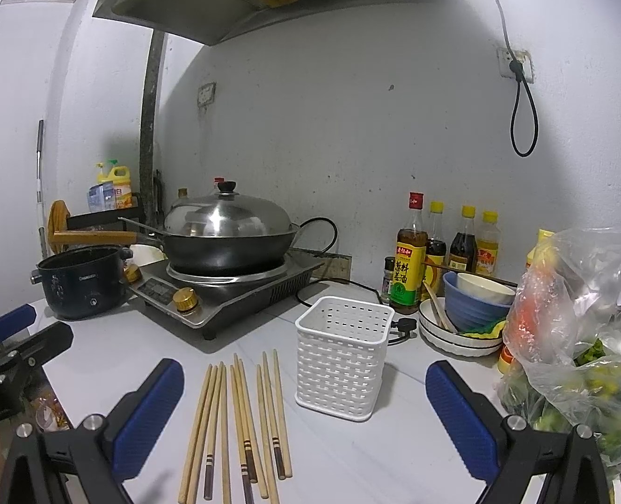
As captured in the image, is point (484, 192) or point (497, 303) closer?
point (497, 303)

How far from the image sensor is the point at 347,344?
27.8 centimetres

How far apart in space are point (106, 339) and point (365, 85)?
0.84 meters

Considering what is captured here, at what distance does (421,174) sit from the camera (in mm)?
643

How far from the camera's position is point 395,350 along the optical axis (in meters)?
0.45

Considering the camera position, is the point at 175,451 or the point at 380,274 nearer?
the point at 175,451

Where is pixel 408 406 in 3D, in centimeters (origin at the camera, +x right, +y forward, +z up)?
(13.0, 31.9, -19.8)

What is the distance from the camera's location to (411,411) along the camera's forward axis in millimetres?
309

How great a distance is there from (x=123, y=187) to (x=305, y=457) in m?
1.15

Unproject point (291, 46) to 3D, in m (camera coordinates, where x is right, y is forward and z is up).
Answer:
(-0.054, 0.731, 0.650)

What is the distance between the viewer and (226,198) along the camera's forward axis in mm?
567

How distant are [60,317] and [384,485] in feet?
2.34

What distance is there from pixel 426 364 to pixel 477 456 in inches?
15.59

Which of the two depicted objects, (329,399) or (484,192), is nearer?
(329,399)

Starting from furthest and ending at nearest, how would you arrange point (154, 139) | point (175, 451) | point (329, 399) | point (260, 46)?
point (154, 139)
point (260, 46)
point (329, 399)
point (175, 451)

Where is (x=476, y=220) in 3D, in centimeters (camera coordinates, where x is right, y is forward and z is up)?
(38.5, 58.7, 7.9)

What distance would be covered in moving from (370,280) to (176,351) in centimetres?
52.3

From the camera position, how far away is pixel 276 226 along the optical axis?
0.57 metres

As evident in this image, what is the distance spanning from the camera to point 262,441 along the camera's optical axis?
260mm

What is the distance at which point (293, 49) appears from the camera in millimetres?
731

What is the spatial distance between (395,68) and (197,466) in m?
0.87

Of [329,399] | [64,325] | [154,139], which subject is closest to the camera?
[64,325]

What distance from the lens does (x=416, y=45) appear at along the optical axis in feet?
1.86
